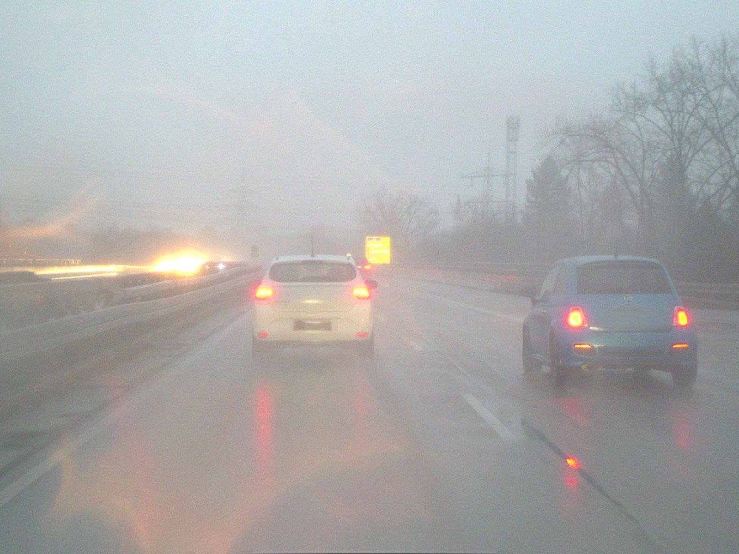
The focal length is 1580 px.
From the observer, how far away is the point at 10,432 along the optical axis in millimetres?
13289

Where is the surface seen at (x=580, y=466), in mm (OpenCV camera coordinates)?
(2209, 1976, 16609)

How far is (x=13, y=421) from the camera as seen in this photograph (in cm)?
1385

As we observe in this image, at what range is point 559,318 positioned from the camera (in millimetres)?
16720

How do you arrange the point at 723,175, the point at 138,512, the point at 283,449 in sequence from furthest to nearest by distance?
the point at 283,449 > the point at 723,175 > the point at 138,512

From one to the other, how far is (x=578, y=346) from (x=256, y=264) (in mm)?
5793

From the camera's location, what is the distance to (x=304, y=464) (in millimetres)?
20890

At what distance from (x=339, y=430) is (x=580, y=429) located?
202 inches

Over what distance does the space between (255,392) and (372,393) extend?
156 centimetres

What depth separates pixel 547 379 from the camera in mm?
16668

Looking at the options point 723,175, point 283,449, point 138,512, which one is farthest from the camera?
point 283,449

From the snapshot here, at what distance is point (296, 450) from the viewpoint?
2091 cm

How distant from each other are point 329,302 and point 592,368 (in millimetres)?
5258

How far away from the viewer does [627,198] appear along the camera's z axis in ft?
54.8

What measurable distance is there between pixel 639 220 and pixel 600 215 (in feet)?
1.35

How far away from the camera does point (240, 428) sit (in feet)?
68.1

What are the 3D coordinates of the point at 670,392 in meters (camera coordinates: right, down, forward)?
(3.19, 1.21, 16.78)

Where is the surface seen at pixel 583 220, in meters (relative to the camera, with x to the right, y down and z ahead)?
(2.27, -0.60, 16.77)

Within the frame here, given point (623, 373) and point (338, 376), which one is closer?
point (623, 373)

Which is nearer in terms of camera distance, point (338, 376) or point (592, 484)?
point (592, 484)

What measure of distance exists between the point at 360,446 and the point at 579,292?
5.19m

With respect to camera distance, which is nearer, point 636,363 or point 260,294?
point 636,363

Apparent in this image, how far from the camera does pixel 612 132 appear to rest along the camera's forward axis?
1655cm
